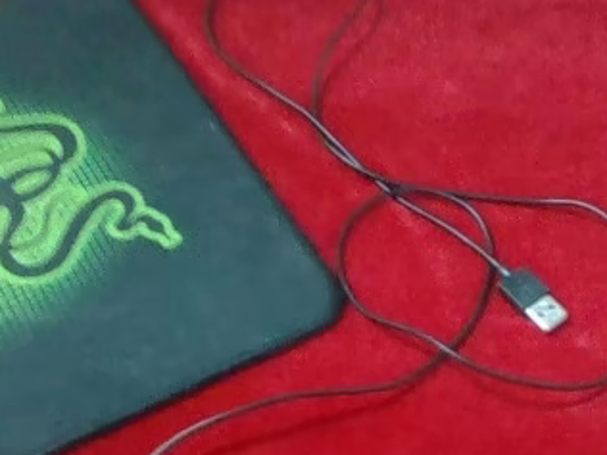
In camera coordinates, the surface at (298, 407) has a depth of 44.8 cm.
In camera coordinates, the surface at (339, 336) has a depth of 46.9 cm.
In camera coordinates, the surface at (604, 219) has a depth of 49.5 cm.
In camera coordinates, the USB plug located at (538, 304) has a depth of 46.3 cm.
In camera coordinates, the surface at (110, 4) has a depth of 62.1 cm.
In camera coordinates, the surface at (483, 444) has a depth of 42.8 cm.
